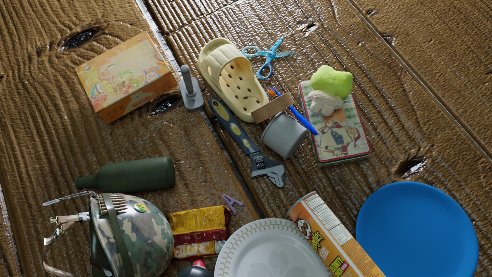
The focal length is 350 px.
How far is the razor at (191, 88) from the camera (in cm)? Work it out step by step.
Opposite edges: (182, 65), (196, 110)
Actual size across the view: about 11.0 cm
Apparent size = sqrt((196 - 182)^2 + (110 - 65)^2) = 47 px
Distance from the camera = focal length * actual size / apparent size = 350 * 11.0 / 47 = 81.9 cm
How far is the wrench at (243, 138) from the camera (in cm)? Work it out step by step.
Opposite edges: (208, 103), (284, 182)
Actual size across the view: about 24.8 cm
Apparent size = sqrt((284 - 208)^2 + (182 - 103)^2) = 110 px
Distance from the camera = focal length * actual size / apparent size = 350 * 24.8 / 110 = 78.9 cm
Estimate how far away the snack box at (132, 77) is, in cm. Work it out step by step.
Opposite edges: (88, 97), (163, 57)
Actual size across the view: about 20.6 cm
Apparent size = sqrt((163 - 88)^2 + (97 - 57)^2) = 85 px
Distance from the camera = focal length * actual size / apparent size = 350 * 20.6 / 85 = 84.8 cm
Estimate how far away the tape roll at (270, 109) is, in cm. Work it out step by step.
Opposite edges: (253, 119), (292, 97)
Actual size across the view: about 9.5 cm
Apparent size = sqrt((292 - 253)^2 + (119 - 97)^2) = 45 px
Distance from the camera = focal length * actual size / apparent size = 350 * 9.5 / 45 = 73.9 cm
